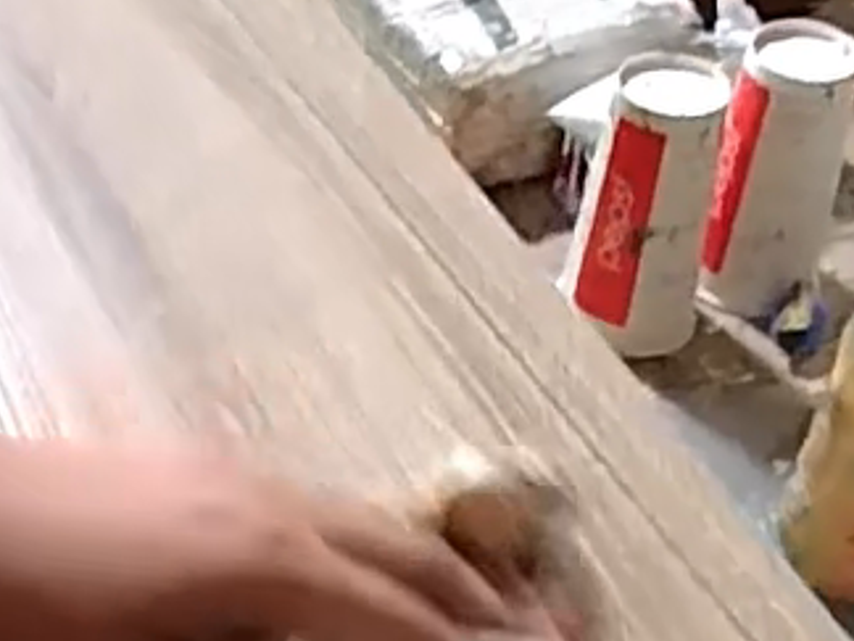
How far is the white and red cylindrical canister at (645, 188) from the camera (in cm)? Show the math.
Endpoints: (672, 53), (624, 360)
Actual span ~ 18.1 cm
Apparent span = sqrt((672 - 624)**2 + (360 - 53)**2) = 311 px
Focal length ~ 1480 px
Depth = focal length * actual span / apparent span = 1480 * 18.1 / 311 = 86.1 cm
